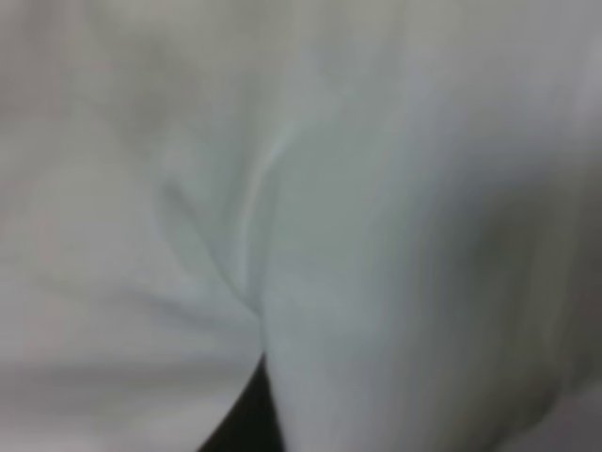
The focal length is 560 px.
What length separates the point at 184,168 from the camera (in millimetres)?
120
